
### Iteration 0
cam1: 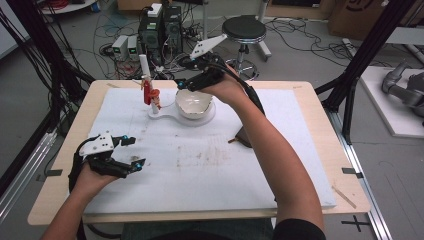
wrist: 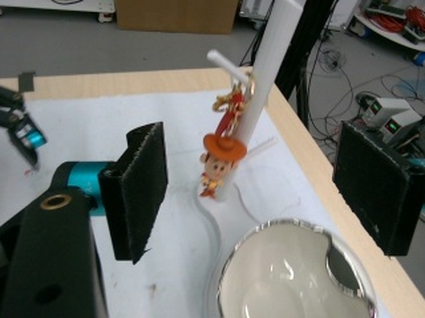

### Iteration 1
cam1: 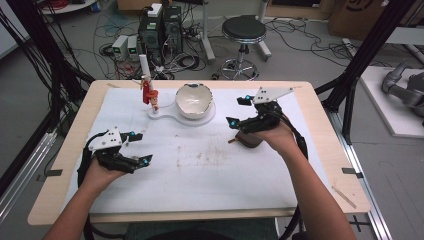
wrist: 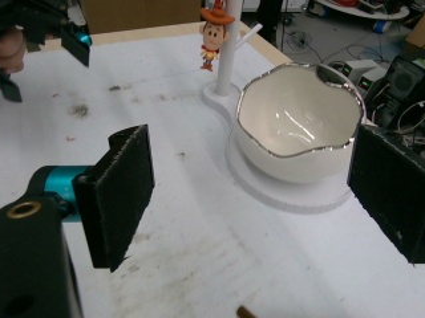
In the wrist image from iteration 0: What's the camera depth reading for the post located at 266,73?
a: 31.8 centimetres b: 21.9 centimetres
b
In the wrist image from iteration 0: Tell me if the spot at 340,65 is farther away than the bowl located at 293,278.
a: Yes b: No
a
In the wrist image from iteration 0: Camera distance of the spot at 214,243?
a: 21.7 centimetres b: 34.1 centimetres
b
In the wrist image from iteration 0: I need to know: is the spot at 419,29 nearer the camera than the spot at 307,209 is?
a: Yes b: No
b
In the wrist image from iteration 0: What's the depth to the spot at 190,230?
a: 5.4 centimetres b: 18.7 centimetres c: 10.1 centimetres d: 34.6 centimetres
d
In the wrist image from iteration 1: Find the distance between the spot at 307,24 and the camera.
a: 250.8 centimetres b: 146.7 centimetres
a
